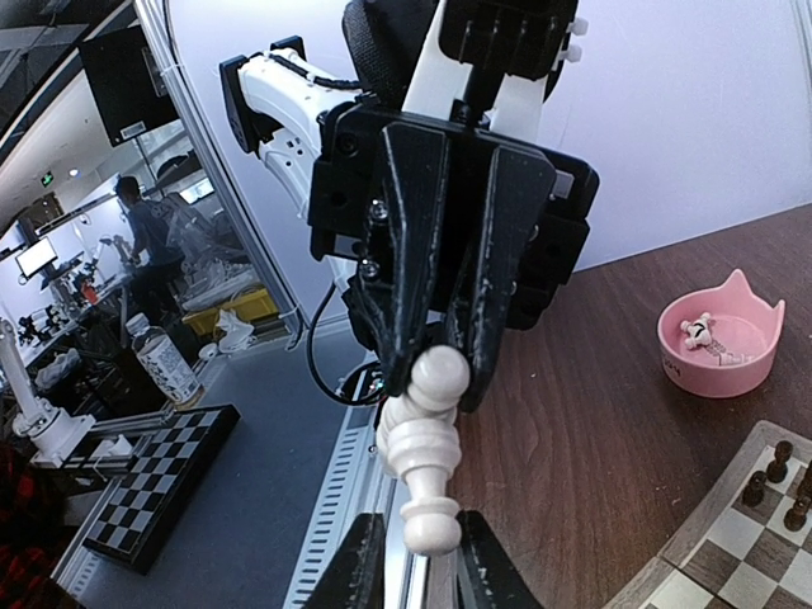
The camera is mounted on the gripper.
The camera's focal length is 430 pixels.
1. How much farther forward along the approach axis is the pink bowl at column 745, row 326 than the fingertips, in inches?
Approximately 10.0 inches.
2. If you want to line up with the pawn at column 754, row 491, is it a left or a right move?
Right!
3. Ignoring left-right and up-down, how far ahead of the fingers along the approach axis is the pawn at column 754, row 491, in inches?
I'd say 2.9 inches.
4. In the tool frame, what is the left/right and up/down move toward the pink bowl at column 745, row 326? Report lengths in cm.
You'd move 34.5 centimetres right and 8.0 centimetres down.
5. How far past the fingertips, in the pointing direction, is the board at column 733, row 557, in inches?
Approx. 1.7 inches.
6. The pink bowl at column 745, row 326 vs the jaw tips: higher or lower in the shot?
The pink bowl at column 745, row 326 is higher in the shot.
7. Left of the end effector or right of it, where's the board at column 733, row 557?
Right, that's it.
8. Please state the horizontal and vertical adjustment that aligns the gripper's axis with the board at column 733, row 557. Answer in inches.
You'd move 7.9 inches right and 5.3 inches down.
